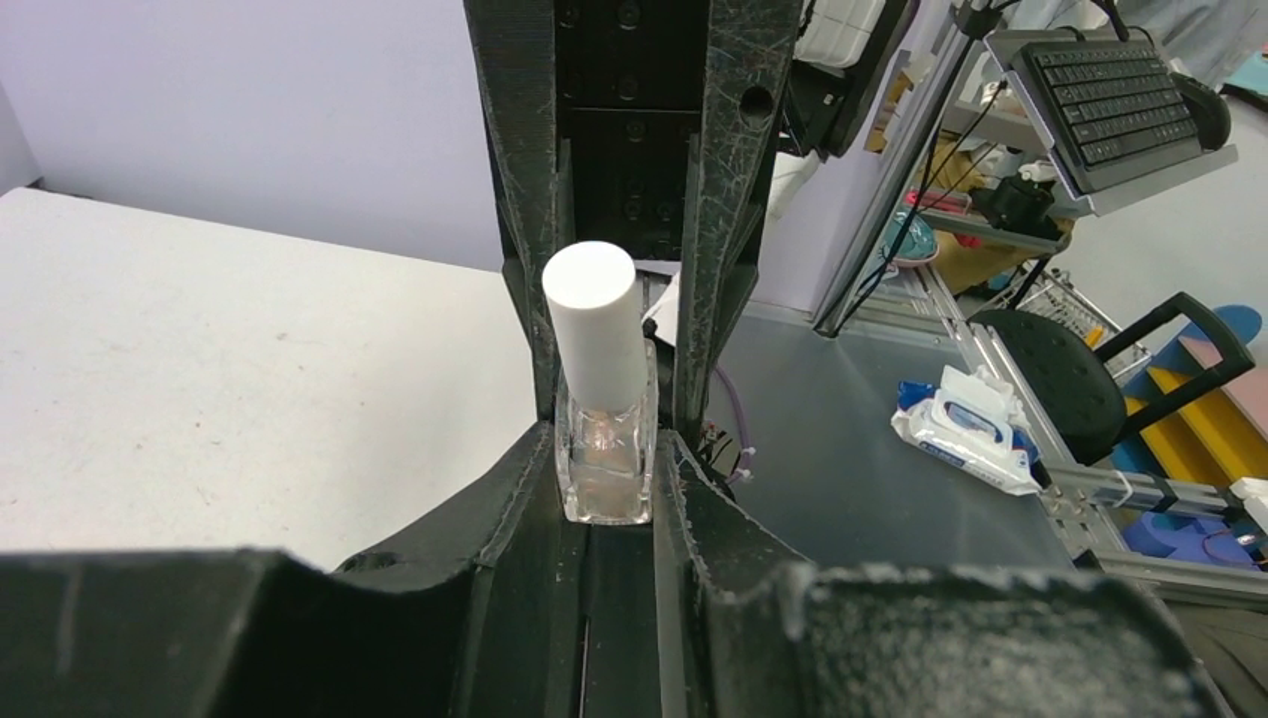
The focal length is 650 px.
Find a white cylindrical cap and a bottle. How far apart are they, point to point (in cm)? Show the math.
White cylindrical cap: pixel (588, 275), depth ≈ 10.6 cm
Bottle: pixel (604, 400), depth ≈ 12.6 cm
Difference across the image ≈ 2.1 cm
Depth difference = 12.6 − 10.6 = 2.0 cm
Distance = √(difference across the image² + depth difference²) = √(2.1² + 2.0²) = 2.9 cm
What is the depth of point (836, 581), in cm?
3.4
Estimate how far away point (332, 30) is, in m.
0.70
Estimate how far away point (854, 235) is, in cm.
81.0
